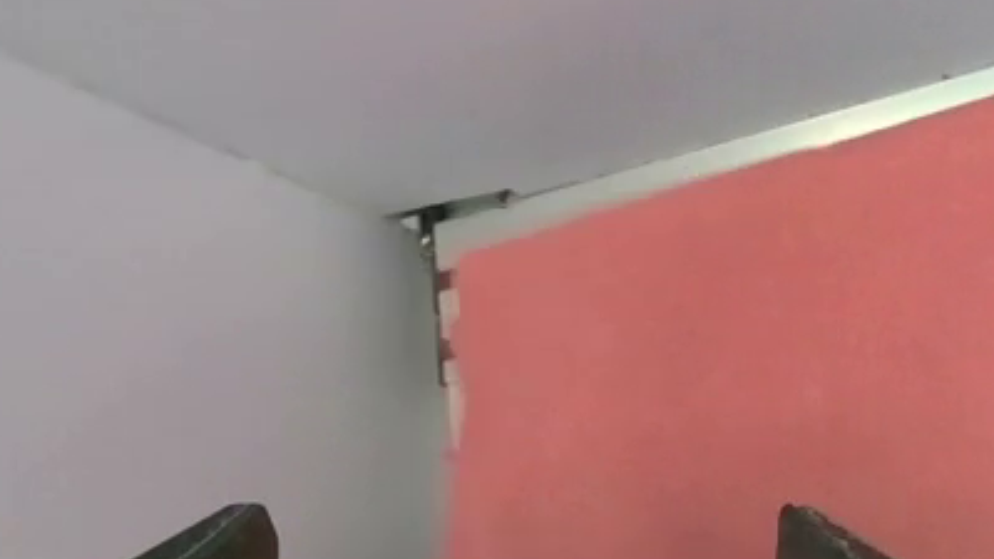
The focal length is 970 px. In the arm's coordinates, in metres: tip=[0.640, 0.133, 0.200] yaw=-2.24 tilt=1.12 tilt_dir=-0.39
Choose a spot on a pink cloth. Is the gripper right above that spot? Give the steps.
Pink cloth: at (933, 386)
Where the gripper would land: (794, 541)
Offset right in the picture ≈ 0.040 m
Offset up in the picture ≈ 0.041 m
Picture right, in the arm's axes = (cos(yaw), sin(yaw)) = (cos(-2.24), sin(-2.24)) = (-0.620, -0.784)
Picture up, in the arm's axes = (-sin(yaw), cos(yaw)) = (0.784, -0.620)
Move = offset right * picture right + offset up * picture up = 0.040 * (-0.620, -0.784) + 0.041 * (0.784, -0.620) = (0.007, -0.057) m
Target = tip + move = (0.640, 0.133) + (0.007, -0.057) = (0.647, 0.076) m
Distance to move = sqrt(0.007^2 + (-0.057)^2) = 0.057 m
Lined up (within 0.02 m)? 0.057 >= 0.02, so no
